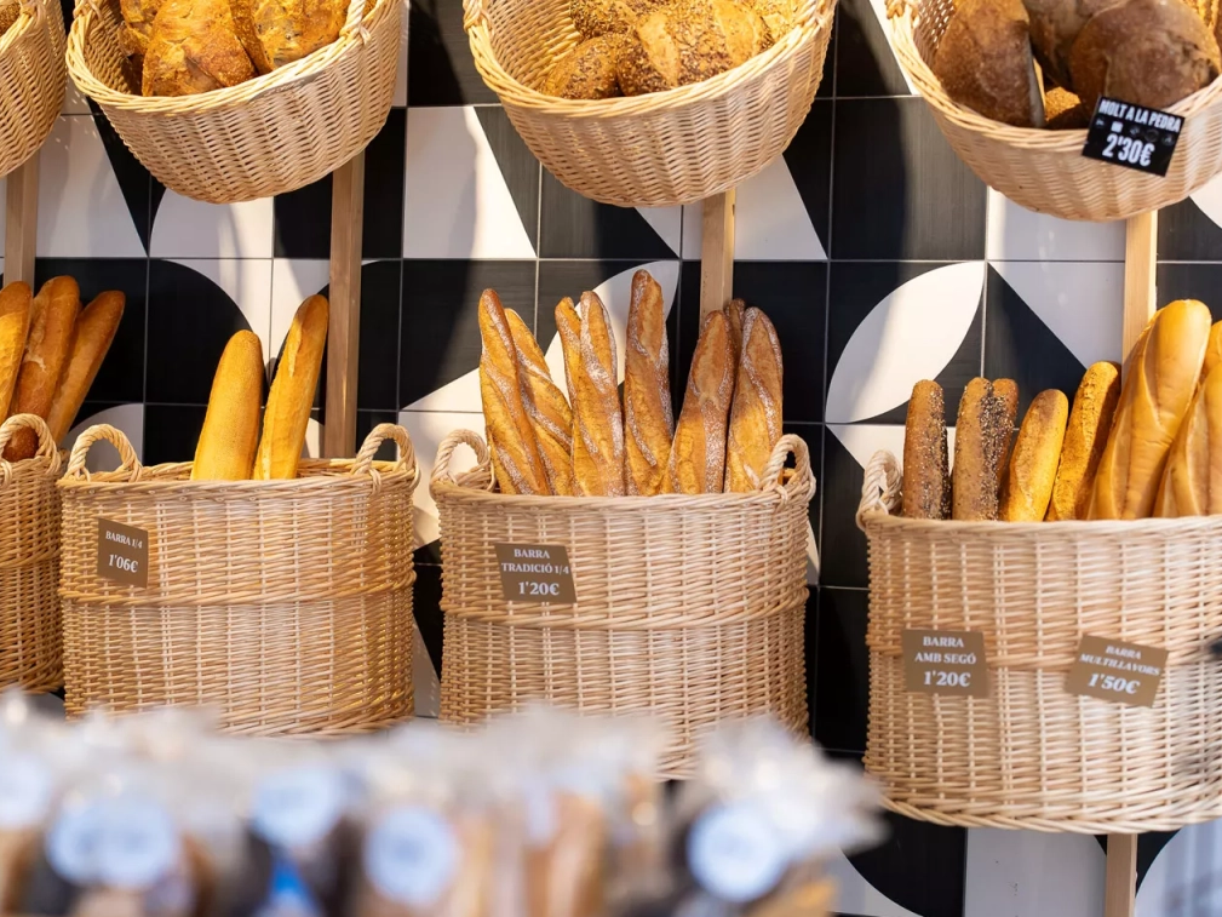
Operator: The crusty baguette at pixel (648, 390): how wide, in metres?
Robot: 0.06
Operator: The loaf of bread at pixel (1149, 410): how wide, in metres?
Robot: 0.08
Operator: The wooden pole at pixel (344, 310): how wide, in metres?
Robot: 0.04
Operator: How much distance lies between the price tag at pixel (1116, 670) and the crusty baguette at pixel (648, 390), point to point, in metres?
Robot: 0.68
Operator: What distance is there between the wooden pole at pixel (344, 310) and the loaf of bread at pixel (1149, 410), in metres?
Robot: 1.17
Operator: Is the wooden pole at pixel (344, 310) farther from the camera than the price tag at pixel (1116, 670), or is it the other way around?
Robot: wooden pole
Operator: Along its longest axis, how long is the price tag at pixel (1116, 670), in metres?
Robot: 0.10
